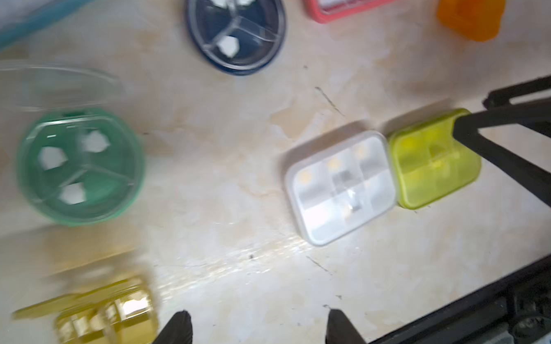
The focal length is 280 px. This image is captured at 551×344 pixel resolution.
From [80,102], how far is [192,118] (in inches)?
2.98

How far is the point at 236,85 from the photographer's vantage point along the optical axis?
0.216 metres

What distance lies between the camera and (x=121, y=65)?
0.614ft

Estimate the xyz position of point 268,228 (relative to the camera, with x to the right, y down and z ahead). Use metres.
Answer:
(-0.007, 0.045, 0.233)

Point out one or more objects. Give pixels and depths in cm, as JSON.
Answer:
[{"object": "open yellow pillbox", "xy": [103, 321], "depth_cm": 17.6}]

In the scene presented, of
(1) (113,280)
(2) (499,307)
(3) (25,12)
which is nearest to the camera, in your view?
(3) (25,12)

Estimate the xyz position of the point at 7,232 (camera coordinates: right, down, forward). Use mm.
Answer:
(-178, 38, 168)

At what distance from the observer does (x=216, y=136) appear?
0.213m

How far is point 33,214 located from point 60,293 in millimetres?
56

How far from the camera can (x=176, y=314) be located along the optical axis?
0.087 metres

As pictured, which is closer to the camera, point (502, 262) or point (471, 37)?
point (471, 37)

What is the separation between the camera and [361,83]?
0.842 feet

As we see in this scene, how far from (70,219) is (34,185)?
2.9 centimetres

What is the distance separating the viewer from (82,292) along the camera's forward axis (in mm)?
185

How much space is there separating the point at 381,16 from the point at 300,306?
25.5 centimetres

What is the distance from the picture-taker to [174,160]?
203 millimetres

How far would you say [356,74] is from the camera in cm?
25.4

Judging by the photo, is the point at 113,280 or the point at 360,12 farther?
the point at 360,12
